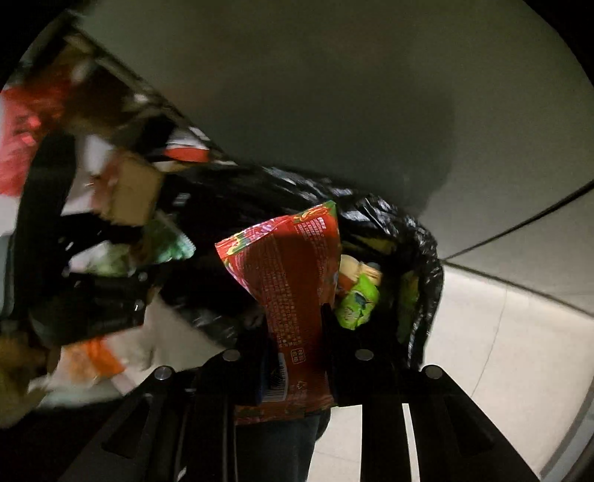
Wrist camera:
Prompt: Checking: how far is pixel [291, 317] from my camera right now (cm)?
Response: ~9.8 cm

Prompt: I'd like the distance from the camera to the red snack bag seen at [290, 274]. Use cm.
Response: ~10.4 cm

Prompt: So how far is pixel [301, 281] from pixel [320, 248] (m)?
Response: ~0.019 m

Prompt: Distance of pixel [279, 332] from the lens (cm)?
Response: ~9.5 cm

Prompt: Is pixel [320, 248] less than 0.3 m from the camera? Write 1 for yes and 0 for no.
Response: 1

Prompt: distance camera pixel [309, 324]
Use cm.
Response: ~9.7 cm

